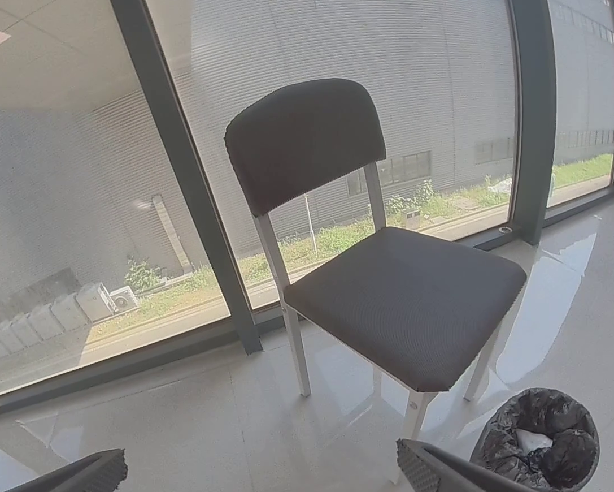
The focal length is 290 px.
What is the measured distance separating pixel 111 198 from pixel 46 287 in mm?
433

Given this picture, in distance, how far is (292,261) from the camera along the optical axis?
3.690ft

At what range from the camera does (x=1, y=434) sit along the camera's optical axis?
2.180 ft

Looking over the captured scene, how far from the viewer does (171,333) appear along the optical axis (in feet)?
3.437

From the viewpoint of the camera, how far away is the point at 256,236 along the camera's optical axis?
1.032m

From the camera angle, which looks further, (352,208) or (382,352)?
(352,208)

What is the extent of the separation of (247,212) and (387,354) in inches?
28.01

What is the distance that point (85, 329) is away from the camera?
35.30 inches

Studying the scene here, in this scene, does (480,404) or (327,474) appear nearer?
(327,474)

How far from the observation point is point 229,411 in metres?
0.801

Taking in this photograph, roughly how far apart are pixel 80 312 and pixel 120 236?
36.2 centimetres

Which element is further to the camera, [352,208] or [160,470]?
[352,208]

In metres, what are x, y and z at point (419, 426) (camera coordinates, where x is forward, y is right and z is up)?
(0.433, 0.206, -0.295)

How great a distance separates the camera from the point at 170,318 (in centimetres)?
102.2

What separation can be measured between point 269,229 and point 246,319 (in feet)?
1.537

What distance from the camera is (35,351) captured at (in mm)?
829

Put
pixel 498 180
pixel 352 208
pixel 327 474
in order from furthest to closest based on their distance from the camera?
pixel 498 180
pixel 352 208
pixel 327 474

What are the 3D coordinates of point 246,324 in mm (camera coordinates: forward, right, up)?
(953, -203, -264)

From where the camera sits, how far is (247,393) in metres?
0.859

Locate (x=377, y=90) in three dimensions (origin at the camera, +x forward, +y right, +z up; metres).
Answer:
(0.984, 0.253, 0.537)

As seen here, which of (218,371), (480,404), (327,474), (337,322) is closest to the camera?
(337,322)

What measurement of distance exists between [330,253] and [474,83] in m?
0.934

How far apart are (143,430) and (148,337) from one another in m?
0.383
